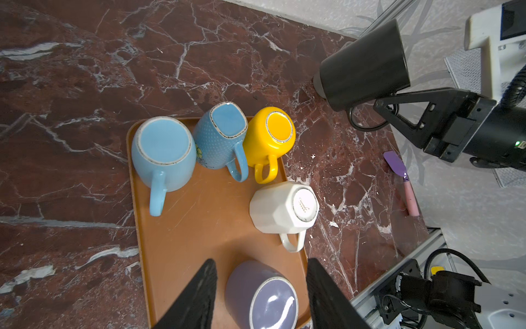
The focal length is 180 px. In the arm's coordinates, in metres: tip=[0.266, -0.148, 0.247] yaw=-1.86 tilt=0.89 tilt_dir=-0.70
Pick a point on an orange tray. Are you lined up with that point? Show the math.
Orange tray: pixel (203, 227)
Where the gripper would land, going straight down: (195, 244)
Error right in the image ≈ 0.011 m
Error up in the image ≈ 0.024 m
Image right, in the arm's axes = (cos(yaw), sin(yaw)) = (cos(-1.86), sin(-1.86)) = (-0.285, -0.958)
Image up, in the arm's axes = (-sin(yaw), cos(yaw)) = (0.958, -0.285)
Move = error right · image right + error up · image up = 0.011 · (-0.285, -0.958) + 0.024 · (0.958, -0.285) = (0.020, -0.017) m
Target = tip + move = (0.266, -0.148) + (0.020, -0.017) = (0.286, -0.165) m
Length of the move = √(0.020² + (-0.017)²) = 0.026 m
Lined up (within 0.02 m)? 0.026 ≥ 0.02, so no
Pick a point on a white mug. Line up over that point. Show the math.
White mug: pixel (283, 204)
Where the gripper would land, going straight down: (195, 244)
Error right in the image ≈ 0.101 m
Error up in the image ≈ 0.051 m
Image right, in the arm's axes = (cos(yaw), sin(yaw)) = (cos(-1.86), sin(-1.86)) = (-0.285, -0.958)
Image up, in the arm's axes = (-sin(yaw), cos(yaw)) = (0.958, -0.285)
Move = error right · image right + error up · image up = 0.101 · (-0.285, -0.958) + 0.051 · (0.958, -0.285) = (0.020, -0.111) m
Target = tip + move = (0.266, -0.148) + (0.020, -0.111) = (0.286, -0.259) m
Length of the move = √(0.020² + (-0.111)²) = 0.113 m
Lined up to begin with (within 0.02 m)? 0.113 ≥ 0.02, so no
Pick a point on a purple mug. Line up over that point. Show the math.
Purple mug: pixel (260, 294)
Where the gripper would land, going straight down: (195, 244)
Error right in the image ≈ 0.074 m
Error up in the image ≈ -0.053 m
Image right, in the arm's axes = (cos(yaw), sin(yaw)) = (cos(-1.86), sin(-1.86)) = (-0.285, -0.958)
Image up, in the arm's axes = (-sin(yaw), cos(yaw)) = (0.958, -0.285)
Move = error right · image right + error up · image up = 0.074 · (-0.285, -0.958) + (-0.053) · (0.958, -0.285) = (-0.072, -0.056) m
Target = tip + move = (0.266, -0.148) + (-0.072, -0.056) = (0.194, -0.204) m
Length of the move = √((-0.072)² + (-0.056)²) = 0.091 m
Lined up to begin with (within 0.02 m)? 0.091 ≥ 0.02, so no
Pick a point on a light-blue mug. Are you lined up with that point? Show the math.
Light-blue mug: pixel (163, 147)
Where the gripper would land, going straight down: (195, 244)
Error right in the image ≈ -0.060 m
Error up in the image ≈ 0.103 m
Image right, in the arm's axes = (cos(yaw), sin(yaw)) = (cos(-1.86), sin(-1.86)) = (-0.285, -0.958)
Image up, in the arm's axes = (-sin(yaw), cos(yaw)) = (0.958, -0.285)
Move = error right · image right + error up · image up = -0.060 · (-0.285, -0.958) + 0.103 · (0.958, -0.285) = (0.116, 0.028) m
Target = tip + move = (0.266, -0.148) + (0.116, 0.028) = (0.382, -0.120) m
Length of the move = √(0.116² + 0.028²) = 0.119 m
Lined up (within 0.02 m)? 0.119 ≥ 0.02, so no
